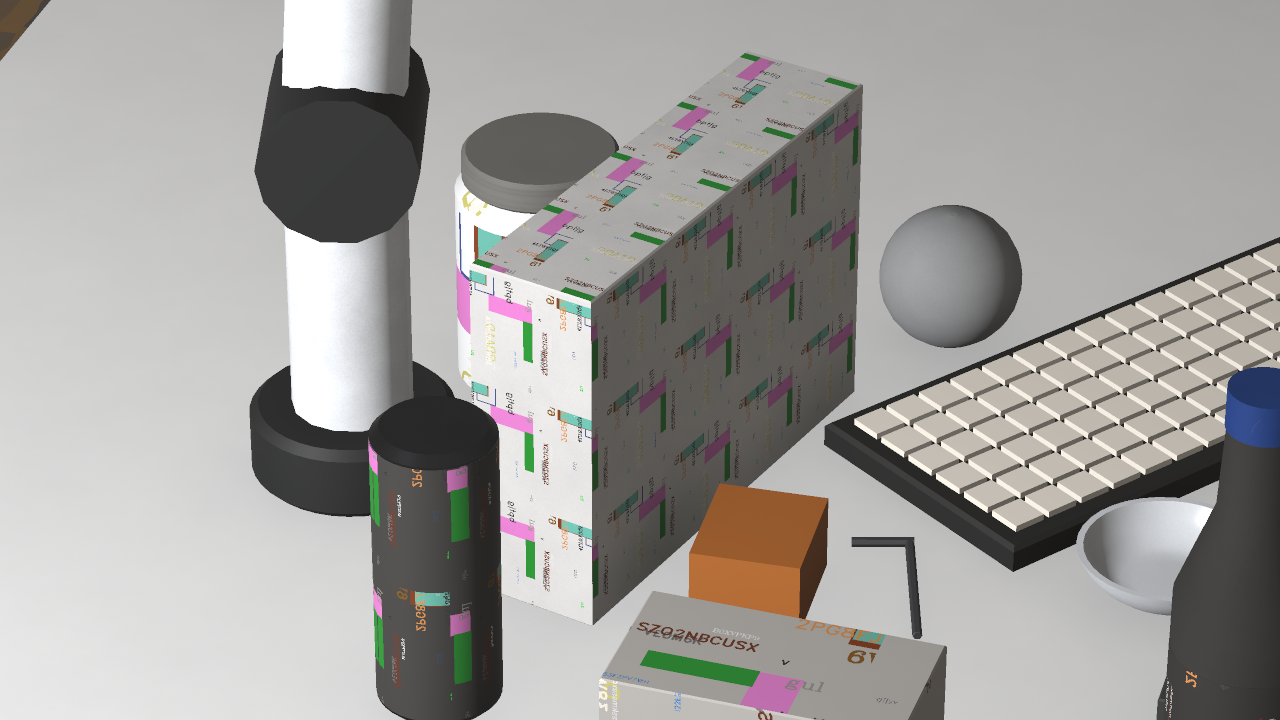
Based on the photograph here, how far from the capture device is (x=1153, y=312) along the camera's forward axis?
229.8 cm

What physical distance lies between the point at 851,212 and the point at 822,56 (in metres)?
0.354

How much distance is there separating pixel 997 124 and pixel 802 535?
44.8 centimetres

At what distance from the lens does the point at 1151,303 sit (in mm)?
2305

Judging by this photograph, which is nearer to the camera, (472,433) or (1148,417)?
(472,433)

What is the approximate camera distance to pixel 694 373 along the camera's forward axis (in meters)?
2.121

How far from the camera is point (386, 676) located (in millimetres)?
2038

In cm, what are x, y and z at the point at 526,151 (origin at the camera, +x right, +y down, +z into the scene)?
(-5.1, -9.4, 221.8)

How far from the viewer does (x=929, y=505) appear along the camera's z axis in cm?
217.4

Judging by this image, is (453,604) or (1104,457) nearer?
(453,604)

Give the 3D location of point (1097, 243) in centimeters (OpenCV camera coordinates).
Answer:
(22.2, -5.7, 238.8)

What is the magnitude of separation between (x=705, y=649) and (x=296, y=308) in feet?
0.987

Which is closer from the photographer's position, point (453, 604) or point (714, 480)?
point (453, 604)

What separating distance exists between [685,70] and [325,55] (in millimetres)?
488

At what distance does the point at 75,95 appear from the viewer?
251.6 cm

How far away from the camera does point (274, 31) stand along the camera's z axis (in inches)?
101.44

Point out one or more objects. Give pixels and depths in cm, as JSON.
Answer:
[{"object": "box", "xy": [669, 328], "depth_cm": 208.9}, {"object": "keyboard", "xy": [1077, 413], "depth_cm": 222.2}]

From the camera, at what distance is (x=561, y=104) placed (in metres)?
2.508
